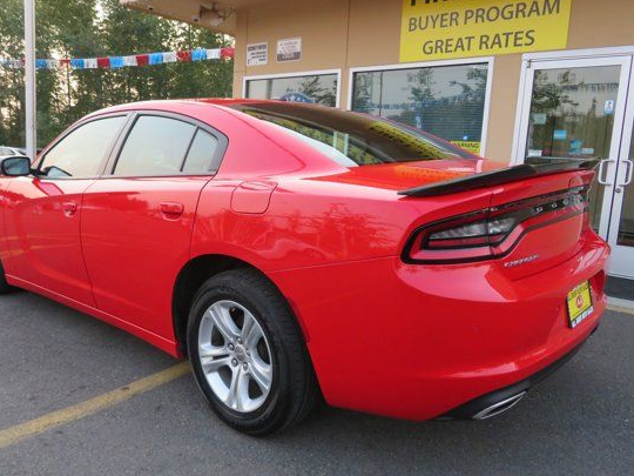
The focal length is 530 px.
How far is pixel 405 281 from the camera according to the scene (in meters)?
1.77

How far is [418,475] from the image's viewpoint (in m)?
2.16

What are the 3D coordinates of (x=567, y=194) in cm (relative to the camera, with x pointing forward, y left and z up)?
(225, -103, 18)

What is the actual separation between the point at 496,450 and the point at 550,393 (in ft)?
2.36

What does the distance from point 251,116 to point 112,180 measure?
929 mm

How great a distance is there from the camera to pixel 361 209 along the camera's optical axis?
1.88 metres

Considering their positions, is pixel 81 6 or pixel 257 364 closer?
pixel 257 364

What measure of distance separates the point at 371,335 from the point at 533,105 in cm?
500

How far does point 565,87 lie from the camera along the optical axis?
578 cm

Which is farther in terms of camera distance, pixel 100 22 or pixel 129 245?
pixel 100 22

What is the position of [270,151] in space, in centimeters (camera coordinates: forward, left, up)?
(236, 21, 39)

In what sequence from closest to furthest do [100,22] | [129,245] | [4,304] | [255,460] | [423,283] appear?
1. [423,283]
2. [255,460]
3. [129,245]
4. [4,304]
5. [100,22]

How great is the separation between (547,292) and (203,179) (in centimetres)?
153

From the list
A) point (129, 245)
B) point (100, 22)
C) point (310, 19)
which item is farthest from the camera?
point (100, 22)

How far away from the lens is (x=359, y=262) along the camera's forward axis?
73.1 inches

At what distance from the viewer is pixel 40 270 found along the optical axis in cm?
348

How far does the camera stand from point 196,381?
8.50 ft

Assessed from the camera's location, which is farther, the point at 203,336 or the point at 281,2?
the point at 281,2

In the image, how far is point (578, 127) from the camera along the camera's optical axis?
19.0 ft

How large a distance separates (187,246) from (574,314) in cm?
166

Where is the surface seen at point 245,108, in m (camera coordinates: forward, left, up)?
(2.74, 0.37, 0.67)

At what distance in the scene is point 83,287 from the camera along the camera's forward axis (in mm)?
3126

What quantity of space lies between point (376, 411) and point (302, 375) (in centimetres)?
32
